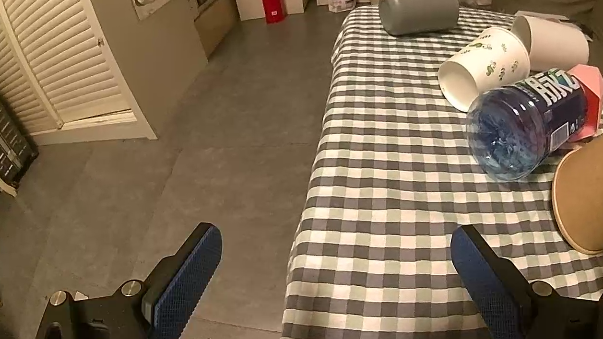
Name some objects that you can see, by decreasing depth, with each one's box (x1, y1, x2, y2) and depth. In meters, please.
1. white paper cup: [512, 16, 589, 71]; 0.263 m
2. white paper cup: [438, 27, 531, 112]; 0.231 m
3. blue plastic bottle: [467, 70, 587, 181]; 0.177 m

